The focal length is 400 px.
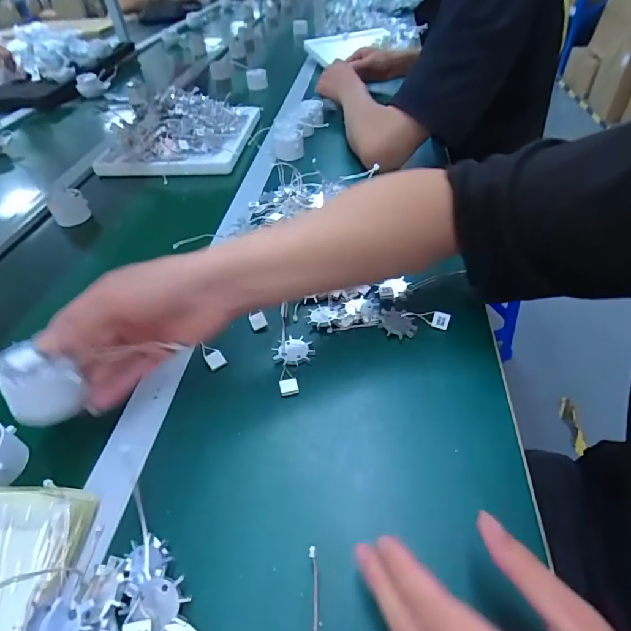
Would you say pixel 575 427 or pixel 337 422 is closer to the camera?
pixel 337 422

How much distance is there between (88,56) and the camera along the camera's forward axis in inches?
44.81

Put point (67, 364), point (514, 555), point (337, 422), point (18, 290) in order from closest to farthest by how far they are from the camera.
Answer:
point (514, 555) < point (67, 364) < point (337, 422) < point (18, 290)

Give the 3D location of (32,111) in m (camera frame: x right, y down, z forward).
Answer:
(-0.713, -0.514, 1.006)

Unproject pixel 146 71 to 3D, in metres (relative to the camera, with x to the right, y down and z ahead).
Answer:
(-0.640, -0.922, 1.510)

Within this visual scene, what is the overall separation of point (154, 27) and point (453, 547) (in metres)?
2.155

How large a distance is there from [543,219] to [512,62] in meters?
0.439

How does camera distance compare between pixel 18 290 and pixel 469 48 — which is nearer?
pixel 469 48

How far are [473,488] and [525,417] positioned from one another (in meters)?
1.007

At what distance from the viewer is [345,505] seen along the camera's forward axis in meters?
0.293

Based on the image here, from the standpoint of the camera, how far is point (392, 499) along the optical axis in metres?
0.293

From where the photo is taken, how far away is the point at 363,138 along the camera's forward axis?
0.604 metres

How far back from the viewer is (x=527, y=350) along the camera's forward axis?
124.4 cm

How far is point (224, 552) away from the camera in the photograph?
0.906 feet

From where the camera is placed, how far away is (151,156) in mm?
694

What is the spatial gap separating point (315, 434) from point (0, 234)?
0.547 m

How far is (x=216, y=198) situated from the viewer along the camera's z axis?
758 mm

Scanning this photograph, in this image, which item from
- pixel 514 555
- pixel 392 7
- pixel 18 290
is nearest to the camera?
pixel 514 555

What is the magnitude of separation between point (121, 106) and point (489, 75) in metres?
0.879

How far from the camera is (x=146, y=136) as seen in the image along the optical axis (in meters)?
0.698

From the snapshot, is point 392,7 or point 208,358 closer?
point 208,358

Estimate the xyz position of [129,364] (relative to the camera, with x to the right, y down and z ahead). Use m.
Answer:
(-0.153, 0.040, 0.328)

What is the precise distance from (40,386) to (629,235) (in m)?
0.393
